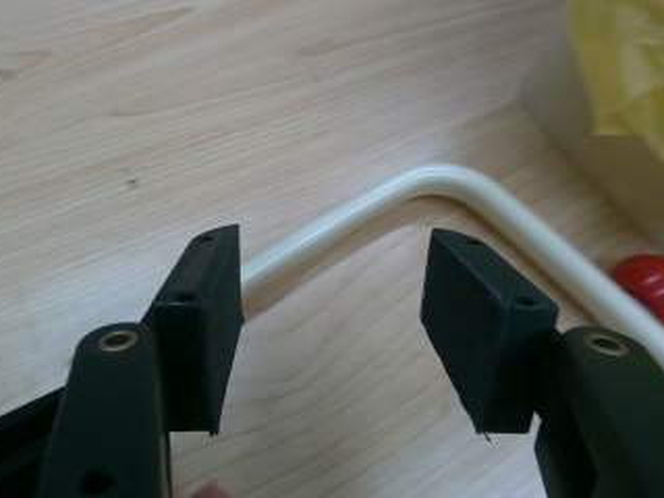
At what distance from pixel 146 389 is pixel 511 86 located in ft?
0.703

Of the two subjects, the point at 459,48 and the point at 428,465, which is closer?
the point at 428,465

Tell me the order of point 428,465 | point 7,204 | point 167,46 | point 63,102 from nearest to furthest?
point 428,465 → point 7,204 → point 63,102 → point 167,46

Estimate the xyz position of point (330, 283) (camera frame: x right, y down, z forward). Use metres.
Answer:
(-0.001, 0.012, 0.164)

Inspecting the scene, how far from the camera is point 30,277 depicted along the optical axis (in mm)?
152

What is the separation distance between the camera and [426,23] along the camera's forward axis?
0.232 meters

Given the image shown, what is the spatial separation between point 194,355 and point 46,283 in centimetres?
11.1

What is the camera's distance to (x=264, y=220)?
0.565 feet

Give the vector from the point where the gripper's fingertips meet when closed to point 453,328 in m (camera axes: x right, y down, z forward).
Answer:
(0.025, 0.009, -0.019)

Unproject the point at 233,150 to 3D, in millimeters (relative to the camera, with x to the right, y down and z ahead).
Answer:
(-41, -41, 185)

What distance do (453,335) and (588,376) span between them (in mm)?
31

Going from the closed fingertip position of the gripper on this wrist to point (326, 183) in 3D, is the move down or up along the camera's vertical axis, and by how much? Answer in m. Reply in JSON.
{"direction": "up", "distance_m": 0.034}

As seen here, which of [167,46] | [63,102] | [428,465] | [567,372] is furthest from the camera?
[167,46]

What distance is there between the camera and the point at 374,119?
20.0 centimetres

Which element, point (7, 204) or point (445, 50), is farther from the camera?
point (445, 50)

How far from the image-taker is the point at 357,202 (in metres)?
0.160

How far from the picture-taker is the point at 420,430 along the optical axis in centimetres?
14.5

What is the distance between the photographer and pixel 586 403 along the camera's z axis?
0.064 metres

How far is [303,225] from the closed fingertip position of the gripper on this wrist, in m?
0.062

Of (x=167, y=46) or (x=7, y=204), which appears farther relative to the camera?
(x=167, y=46)

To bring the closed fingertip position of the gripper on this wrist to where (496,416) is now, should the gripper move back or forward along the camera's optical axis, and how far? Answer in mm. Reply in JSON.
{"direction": "back", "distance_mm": 33}

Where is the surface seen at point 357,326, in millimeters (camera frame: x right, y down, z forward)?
(9, 27, 158)

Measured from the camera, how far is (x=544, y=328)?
0.076m

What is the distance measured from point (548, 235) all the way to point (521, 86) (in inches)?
3.44

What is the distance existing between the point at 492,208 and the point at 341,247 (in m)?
0.056

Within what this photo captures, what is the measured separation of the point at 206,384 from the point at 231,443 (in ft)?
0.237

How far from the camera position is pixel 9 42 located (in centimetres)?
20.1
